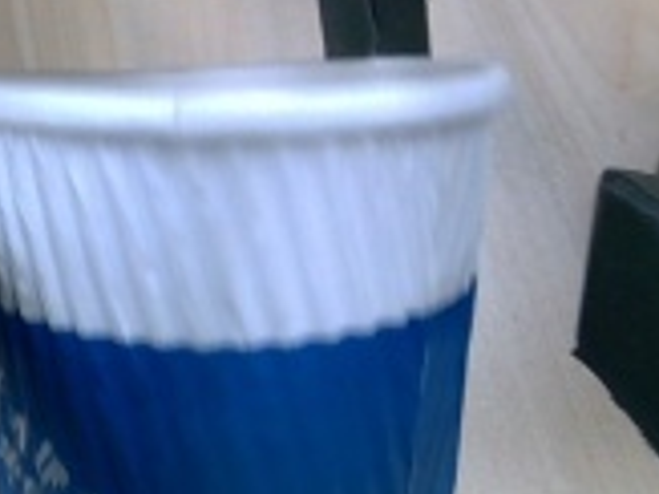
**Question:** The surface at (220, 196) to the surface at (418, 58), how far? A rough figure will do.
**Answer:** 74 mm

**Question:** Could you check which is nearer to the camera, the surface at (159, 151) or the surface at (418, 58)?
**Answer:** the surface at (159, 151)

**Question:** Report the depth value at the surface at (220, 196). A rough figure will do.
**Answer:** 79 mm

